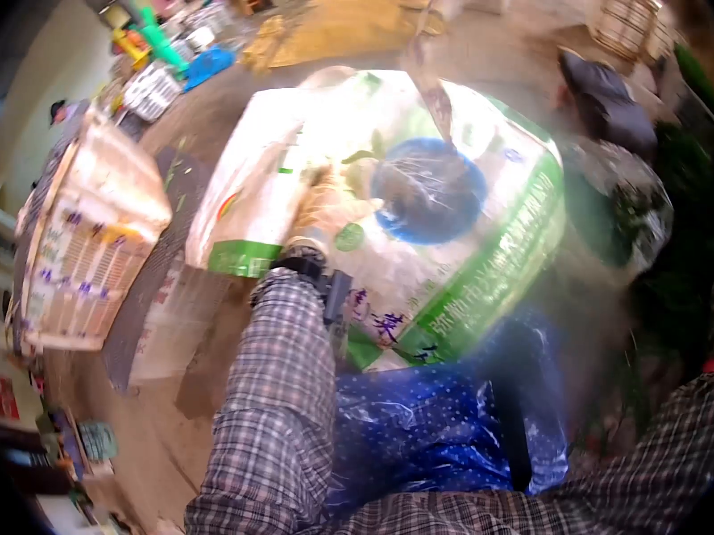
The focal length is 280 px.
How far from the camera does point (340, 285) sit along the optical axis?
1.188 ft

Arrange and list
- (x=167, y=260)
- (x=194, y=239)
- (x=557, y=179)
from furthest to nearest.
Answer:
(x=167, y=260), (x=194, y=239), (x=557, y=179)

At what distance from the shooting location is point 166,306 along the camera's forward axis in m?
0.664

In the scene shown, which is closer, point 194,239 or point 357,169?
point 357,169

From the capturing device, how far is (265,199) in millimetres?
378

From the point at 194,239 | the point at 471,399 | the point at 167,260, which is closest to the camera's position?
the point at 471,399

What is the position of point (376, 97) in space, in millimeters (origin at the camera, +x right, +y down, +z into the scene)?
(34, -304, 423)

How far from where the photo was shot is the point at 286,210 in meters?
0.384

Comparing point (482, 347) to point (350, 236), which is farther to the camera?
point (350, 236)

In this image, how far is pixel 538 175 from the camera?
361 mm

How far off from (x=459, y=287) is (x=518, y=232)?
12.5 cm

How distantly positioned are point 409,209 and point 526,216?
18.4 centimetres

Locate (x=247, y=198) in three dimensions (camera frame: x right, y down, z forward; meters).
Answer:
(-0.169, -0.105, 0.388)

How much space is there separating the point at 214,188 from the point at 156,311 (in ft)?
1.337

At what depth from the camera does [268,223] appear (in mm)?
371

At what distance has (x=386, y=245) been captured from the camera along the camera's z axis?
39.5 cm

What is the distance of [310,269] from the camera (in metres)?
0.317

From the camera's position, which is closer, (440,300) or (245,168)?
(440,300)

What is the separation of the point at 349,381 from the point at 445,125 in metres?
0.324

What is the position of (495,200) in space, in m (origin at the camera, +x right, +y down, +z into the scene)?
(0.204, -0.097, 0.357)

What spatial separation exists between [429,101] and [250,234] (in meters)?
0.293

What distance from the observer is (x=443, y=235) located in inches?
14.81

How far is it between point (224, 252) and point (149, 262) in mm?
379
